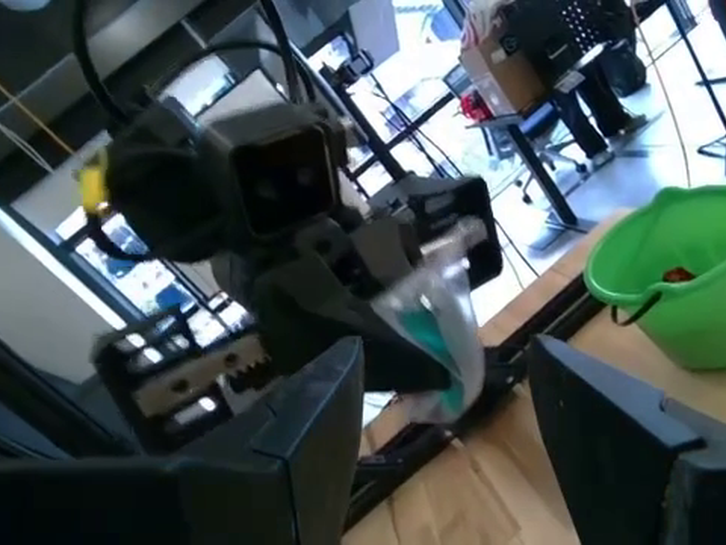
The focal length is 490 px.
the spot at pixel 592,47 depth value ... 211 cm.
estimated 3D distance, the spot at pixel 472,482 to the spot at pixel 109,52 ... 339 cm.
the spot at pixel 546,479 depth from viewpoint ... 50 cm.
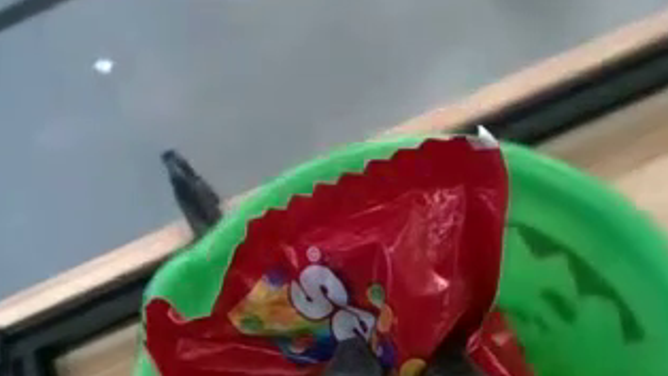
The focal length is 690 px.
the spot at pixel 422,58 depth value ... 146 cm.
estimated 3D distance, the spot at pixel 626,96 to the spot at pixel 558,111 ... 4 cm.
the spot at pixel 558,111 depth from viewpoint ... 35 cm.
